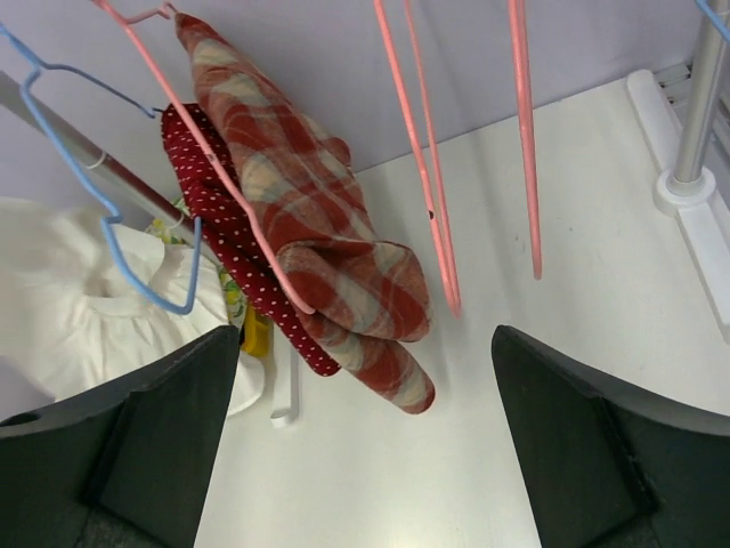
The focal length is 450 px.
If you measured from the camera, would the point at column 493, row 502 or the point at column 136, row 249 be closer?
point at column 493, row 502
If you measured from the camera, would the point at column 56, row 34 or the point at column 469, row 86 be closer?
point at column 56, row 34
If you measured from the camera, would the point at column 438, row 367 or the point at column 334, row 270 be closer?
point at column 334, row 270
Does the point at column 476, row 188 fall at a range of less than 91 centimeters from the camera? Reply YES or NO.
YES.
